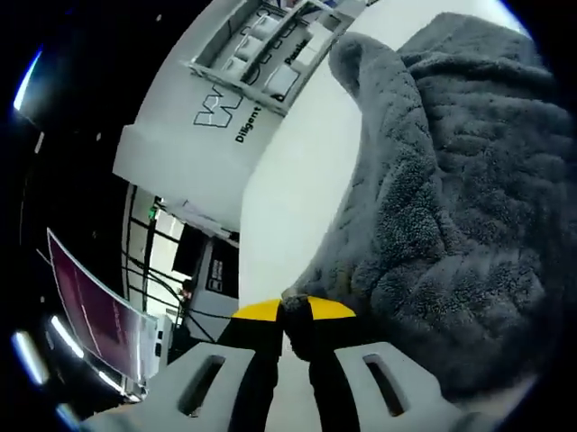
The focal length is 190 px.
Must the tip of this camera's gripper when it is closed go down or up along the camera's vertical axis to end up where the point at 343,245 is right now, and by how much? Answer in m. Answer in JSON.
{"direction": "up", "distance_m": 0.031}

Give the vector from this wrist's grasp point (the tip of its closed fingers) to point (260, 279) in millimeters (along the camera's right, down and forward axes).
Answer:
(-52, 59, 187)

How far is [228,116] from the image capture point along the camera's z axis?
2164 mm

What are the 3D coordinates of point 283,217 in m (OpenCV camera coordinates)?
(-0.015, 0.003, 0.330)

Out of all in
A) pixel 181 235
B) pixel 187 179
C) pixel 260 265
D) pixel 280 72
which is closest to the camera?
pixel 260 265

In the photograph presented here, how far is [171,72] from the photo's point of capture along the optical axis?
1.65 meters

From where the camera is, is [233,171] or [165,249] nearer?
[233,171]

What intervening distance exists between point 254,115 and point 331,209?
247.0cm

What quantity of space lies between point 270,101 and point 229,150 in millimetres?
947

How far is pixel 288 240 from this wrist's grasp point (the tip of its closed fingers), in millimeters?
151

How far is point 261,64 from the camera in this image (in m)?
1.92

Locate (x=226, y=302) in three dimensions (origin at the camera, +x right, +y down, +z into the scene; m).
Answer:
(-0.672, 0.901, 1.740)

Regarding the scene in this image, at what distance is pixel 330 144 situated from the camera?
0.28m

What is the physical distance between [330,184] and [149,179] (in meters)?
2.75

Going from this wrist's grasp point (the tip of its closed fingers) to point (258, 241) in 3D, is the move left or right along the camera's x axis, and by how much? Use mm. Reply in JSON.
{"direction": "left", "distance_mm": 70}

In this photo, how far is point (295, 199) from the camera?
317 mm

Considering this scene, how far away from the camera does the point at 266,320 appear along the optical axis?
0.267 ft

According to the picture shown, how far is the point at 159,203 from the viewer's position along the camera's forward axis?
2.04m

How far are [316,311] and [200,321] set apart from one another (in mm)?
2294

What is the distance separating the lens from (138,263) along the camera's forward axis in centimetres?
312.3

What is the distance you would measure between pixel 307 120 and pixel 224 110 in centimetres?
221.1

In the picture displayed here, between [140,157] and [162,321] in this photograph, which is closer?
[162,321]

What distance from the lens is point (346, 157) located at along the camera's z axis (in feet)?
0.74

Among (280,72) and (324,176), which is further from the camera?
(280,72)

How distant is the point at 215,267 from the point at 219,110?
78.13 inches

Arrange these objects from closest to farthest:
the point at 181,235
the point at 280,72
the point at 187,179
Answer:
the point at 280,72 → the point at 187,179 → the point at 181,235

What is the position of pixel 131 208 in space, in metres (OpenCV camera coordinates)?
(-3.074, -0.135, 2.686)
